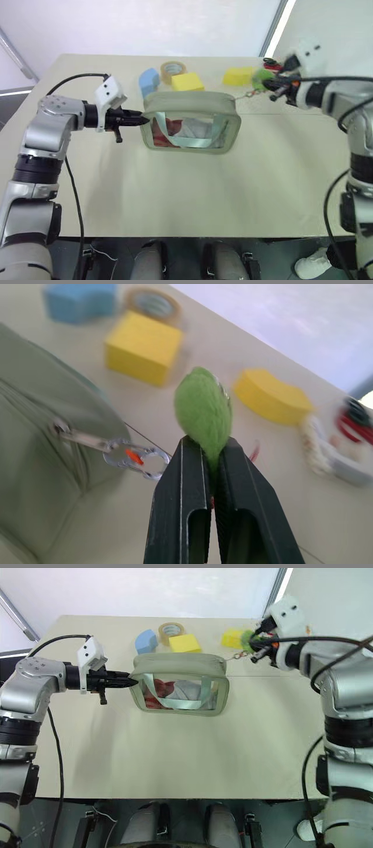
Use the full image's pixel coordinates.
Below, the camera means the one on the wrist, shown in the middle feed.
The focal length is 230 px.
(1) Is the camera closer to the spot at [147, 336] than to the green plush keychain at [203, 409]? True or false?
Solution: False.
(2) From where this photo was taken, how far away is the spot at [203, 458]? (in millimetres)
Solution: Roughly 70mm.
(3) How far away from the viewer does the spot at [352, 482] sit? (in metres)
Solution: Roughly 0.389m.
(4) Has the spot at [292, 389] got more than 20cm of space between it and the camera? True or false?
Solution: True.
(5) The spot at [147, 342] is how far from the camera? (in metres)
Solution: Roughly 0.369m.
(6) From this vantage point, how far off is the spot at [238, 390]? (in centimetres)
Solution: Roughly 42.7cm.
